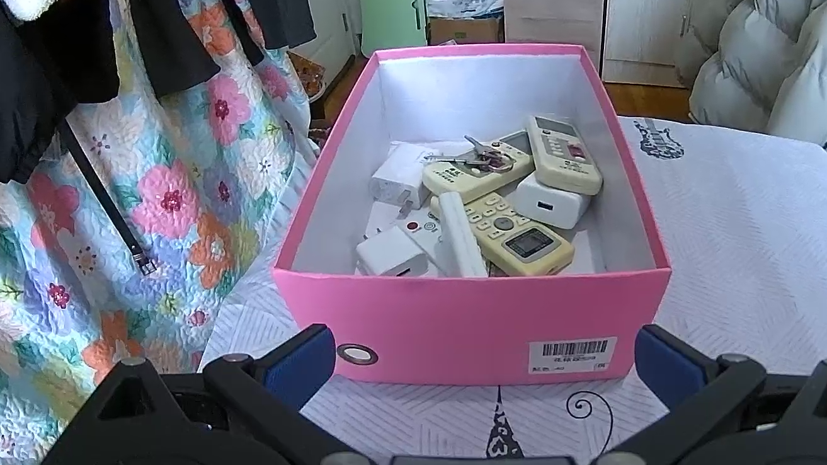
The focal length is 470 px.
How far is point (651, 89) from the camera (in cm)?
205.9
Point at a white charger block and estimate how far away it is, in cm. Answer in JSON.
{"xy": [552, 206], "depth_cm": 36.7}
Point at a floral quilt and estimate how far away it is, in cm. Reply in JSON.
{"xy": [181, 177], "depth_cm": 77.2}
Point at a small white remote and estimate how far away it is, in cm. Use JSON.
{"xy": [517, 243], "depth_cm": 35.6}
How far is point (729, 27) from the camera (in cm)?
97.1
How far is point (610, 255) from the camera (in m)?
0.33
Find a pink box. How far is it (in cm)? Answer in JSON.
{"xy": [429, 331], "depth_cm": 24.4}
